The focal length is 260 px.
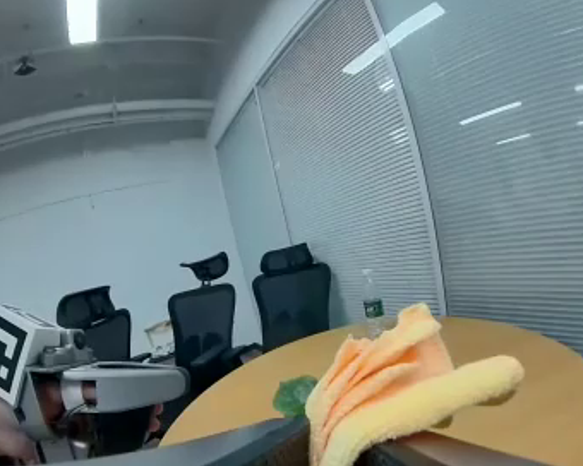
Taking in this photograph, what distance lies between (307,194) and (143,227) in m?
1.879

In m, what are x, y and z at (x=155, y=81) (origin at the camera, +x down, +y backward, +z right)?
(-1.705, -2.658, -1.505)

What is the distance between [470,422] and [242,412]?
0.498 m

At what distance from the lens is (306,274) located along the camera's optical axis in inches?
61.15

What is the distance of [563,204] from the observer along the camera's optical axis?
1.780ft

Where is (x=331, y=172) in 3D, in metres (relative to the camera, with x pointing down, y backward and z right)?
(-0.336, -1.419, 0.214)

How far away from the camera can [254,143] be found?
2.137 m

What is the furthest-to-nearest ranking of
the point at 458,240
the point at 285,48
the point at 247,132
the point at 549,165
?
the point at 247,132 → the point at 285,48 → the point at 458,240 → the point at 549,165

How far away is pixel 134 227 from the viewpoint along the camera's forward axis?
253.1cm

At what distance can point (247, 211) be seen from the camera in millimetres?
2453

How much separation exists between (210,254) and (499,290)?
2624mm

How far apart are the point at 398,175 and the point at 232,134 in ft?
6.234

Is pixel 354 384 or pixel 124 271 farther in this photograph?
pixel 124 271

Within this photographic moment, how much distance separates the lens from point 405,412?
6.3cm

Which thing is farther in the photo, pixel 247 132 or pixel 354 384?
pixel 247 132

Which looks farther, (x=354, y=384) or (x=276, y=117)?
(x=276, y=117)

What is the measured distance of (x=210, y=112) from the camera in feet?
9.222

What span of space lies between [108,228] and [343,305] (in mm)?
2404

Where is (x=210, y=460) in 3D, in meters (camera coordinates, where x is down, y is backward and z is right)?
(0.064, -0.057, -0.026)

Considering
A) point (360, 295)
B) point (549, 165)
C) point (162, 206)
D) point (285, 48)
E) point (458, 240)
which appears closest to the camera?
point (549, 165)

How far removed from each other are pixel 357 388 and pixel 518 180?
3.072 feet

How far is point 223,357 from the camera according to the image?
118.4 cm

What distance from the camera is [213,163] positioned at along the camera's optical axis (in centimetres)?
302.5
